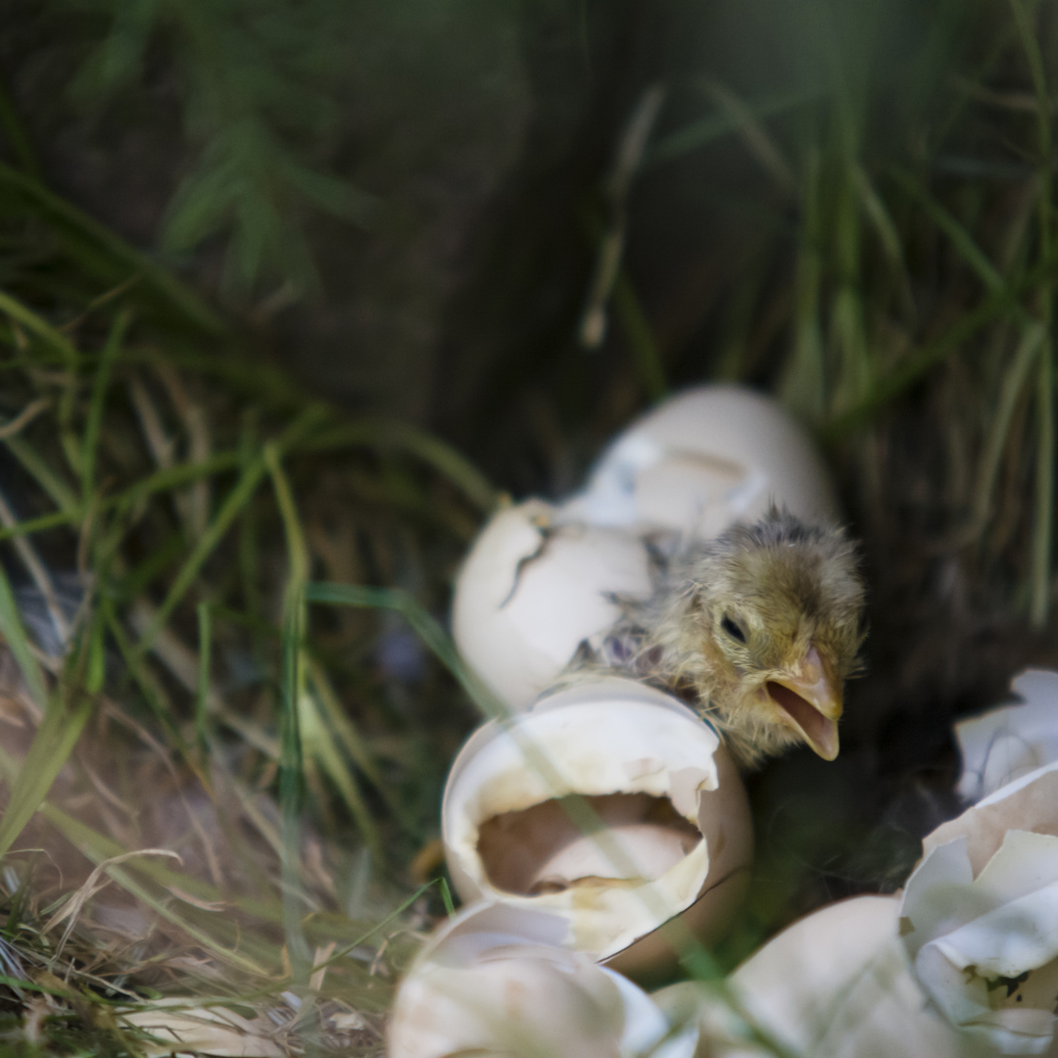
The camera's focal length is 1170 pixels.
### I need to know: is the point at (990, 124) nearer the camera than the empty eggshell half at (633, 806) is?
No.

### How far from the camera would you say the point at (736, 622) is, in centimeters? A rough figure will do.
Around 16 cm.

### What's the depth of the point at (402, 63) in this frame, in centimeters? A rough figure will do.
Around 20 cm.

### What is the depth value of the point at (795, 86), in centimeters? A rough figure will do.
Approximately 22 cm.

